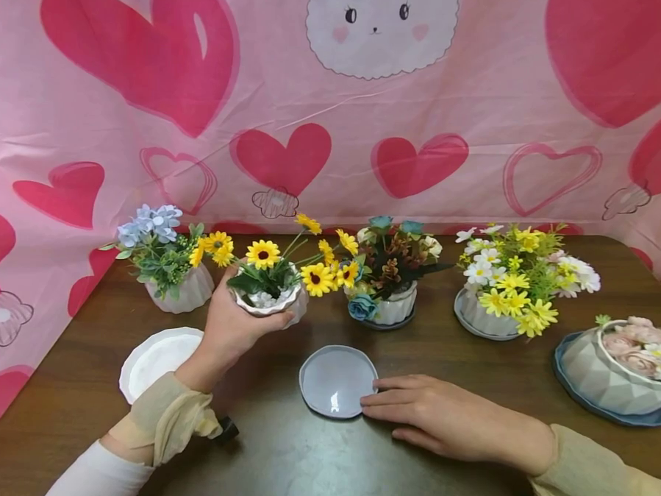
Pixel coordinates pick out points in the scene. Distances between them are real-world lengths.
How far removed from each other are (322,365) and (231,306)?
7.07 inches

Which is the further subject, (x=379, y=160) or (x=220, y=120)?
(x=379, y=160)

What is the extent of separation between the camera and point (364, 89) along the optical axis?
463 millimetres

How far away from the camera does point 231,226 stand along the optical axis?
2.334 feet

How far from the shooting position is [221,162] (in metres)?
0.548

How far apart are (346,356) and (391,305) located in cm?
10.5

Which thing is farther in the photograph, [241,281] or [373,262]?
[373,262]

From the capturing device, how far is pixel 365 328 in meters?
0.548

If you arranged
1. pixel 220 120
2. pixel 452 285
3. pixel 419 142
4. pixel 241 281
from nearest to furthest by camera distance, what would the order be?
pixel 241 281 < pixel 220 120 < pixel 419 142 < pixel 452 285

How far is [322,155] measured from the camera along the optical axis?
543mm

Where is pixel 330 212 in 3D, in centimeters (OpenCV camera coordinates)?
(-0.1, -7.4, 65.0)

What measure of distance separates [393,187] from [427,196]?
0.069m

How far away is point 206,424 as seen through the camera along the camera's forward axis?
0.356 m

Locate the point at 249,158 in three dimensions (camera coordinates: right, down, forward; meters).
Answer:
(-0.131, -0.161, 0.542)

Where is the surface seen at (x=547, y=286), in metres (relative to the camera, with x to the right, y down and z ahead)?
(0.264, 0.052, 0.429)

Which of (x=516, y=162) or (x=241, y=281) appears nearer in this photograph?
(x=241, y=281)

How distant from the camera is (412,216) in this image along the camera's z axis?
661 mm

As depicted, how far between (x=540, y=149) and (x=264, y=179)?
44.2 cm

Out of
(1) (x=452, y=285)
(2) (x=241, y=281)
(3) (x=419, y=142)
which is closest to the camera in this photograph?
(2) (x=241, y=281)

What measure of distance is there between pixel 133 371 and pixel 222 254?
268 mm

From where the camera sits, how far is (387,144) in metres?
0.538

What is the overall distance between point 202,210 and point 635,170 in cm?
75.7

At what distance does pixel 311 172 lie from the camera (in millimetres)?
570
